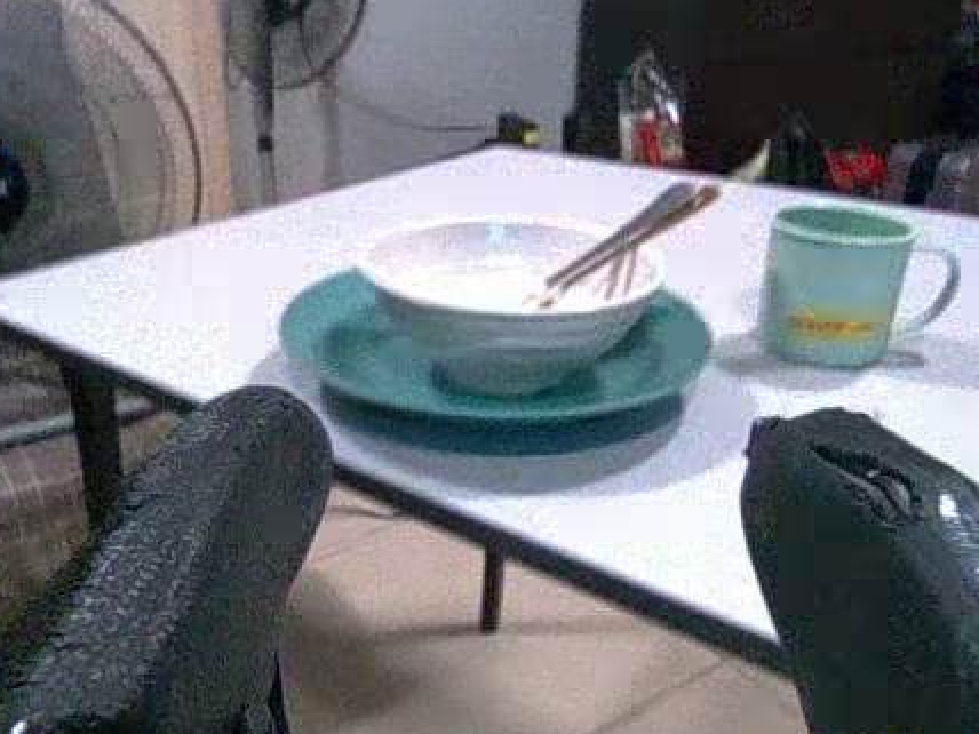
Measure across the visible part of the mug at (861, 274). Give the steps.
Physical size ~ 8.8 cm
Opposite edges: (850, 366), (870, 214)
Size in the image = sqrt((870 - 850)**2 + (366 - 214)**2) = 153 px
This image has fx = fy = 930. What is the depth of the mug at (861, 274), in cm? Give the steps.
Depth = focal length * physical size / size in the image = 930 * 8.8 / 153 = 53.5 cm
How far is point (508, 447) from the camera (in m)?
0.429
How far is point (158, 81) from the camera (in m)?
0.927
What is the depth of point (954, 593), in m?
0.065
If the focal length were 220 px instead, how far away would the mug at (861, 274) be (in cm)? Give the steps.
Depth = focal length * physical size / size in the image = 220 * 8.8 / 153 = 12.7 cm
